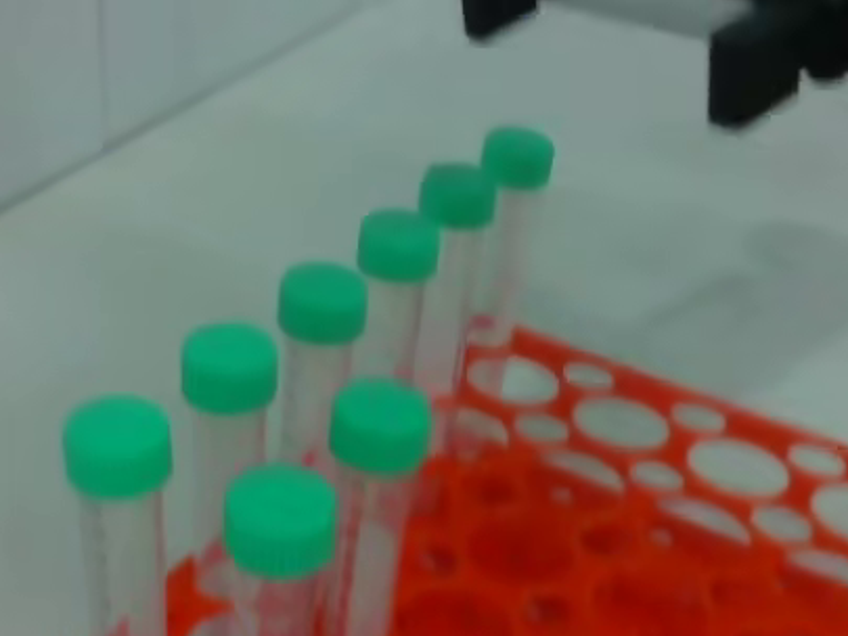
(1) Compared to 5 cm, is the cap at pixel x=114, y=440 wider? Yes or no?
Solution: No.
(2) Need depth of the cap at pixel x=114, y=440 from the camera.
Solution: Approx. 24 cm.
